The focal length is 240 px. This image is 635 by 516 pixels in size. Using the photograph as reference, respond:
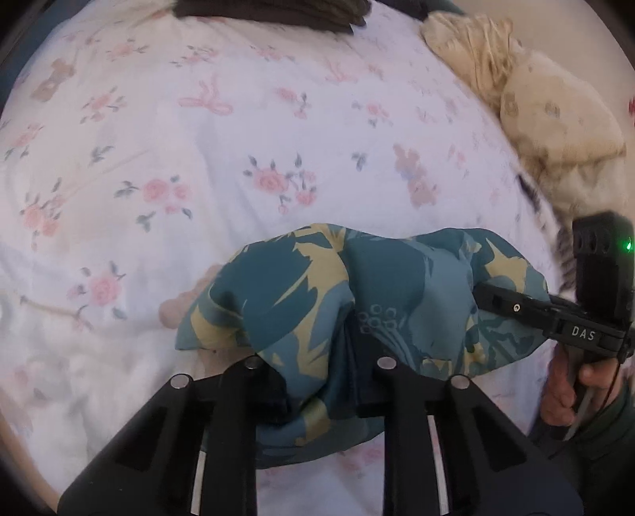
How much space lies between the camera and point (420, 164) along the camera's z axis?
0.264 metres

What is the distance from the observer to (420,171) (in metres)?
0.260

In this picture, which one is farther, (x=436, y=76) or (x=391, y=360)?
(x=436, y=76)

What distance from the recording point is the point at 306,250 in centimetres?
10.7

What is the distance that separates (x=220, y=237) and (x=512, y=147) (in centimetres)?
79.2

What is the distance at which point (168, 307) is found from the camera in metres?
0.122

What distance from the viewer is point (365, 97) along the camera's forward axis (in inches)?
10.37

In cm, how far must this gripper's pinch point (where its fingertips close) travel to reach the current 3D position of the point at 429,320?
6.7

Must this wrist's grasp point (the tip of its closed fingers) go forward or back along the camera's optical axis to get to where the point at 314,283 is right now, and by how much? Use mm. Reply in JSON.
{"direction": "back", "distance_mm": 35}

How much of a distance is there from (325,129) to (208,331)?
208mm

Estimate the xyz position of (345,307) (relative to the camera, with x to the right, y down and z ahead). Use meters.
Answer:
(0.011, 0.022, 0.099)

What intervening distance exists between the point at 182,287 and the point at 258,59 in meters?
0.266

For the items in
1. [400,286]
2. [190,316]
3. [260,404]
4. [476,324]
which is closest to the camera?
[260,404]

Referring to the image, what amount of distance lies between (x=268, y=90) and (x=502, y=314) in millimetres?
299

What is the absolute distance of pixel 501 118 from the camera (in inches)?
18.94

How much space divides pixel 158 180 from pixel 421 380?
0.630 ft

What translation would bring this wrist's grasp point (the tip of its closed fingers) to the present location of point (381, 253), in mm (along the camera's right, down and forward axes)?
(36, -36, 3)

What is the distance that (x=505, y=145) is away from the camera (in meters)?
0.469

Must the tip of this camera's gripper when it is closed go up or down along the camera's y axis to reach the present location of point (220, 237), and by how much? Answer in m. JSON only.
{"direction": "up", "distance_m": 0.047}

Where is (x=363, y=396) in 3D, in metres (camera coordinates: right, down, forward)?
(0.014, 0.045, 0.067)

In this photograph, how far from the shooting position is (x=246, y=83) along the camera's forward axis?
0.199 meters

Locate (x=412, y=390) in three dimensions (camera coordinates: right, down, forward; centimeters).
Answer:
(3.0, 4.2, 6.4)

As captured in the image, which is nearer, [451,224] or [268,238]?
[268,238]

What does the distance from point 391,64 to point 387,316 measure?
0.440 metres

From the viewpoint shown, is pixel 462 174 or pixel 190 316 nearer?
pixel 190 316

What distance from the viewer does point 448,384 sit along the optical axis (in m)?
0.065

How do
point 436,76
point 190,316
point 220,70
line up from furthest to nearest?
point 436,76, point 220,70, point 190,316
